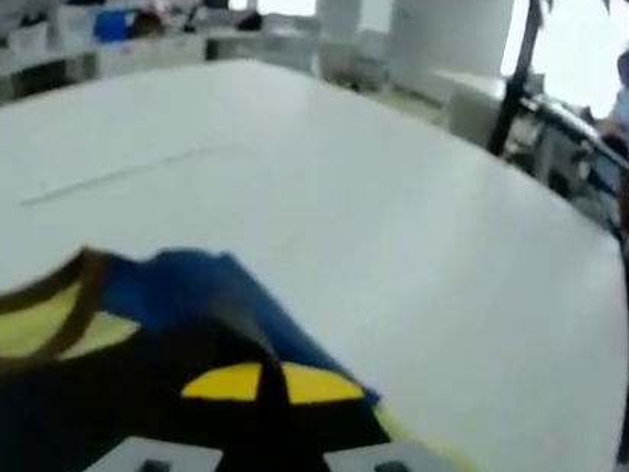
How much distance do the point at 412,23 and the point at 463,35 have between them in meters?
0.78

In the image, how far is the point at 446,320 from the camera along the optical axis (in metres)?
0.24

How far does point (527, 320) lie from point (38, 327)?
39.1 centimetres

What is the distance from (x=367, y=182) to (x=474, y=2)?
15.374 feet

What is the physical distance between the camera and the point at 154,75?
72.0 centimetres

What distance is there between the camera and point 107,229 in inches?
9.76

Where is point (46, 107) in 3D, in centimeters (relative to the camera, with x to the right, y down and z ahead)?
(-57.0, -28.2, 48.6)

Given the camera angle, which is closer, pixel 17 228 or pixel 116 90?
pixel 17 228

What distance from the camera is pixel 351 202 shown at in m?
0.34

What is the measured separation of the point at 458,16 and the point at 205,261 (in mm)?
4887

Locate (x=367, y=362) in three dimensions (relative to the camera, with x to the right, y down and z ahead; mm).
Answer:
(36, 81, 198)

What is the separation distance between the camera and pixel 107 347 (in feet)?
0.53

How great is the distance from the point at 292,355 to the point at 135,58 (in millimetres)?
2244

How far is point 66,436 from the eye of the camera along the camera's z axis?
0.360 feet

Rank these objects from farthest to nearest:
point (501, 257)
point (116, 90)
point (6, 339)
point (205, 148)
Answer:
1. point (116, 90)
2. point (205, 148)
3. point (501, 257)
4. point (6, 339)

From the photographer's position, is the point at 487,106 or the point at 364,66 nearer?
the point at 487,106

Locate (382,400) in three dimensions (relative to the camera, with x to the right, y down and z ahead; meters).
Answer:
(0.044, 0.099, 0.176)

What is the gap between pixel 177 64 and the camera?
191.7 centimetres

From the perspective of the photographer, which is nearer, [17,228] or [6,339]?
[6,339]

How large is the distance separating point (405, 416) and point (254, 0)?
5865 millimetres

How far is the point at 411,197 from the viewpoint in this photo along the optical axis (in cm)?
37.8

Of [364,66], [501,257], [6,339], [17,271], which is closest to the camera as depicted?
[6,339]

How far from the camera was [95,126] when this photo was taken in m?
0.42
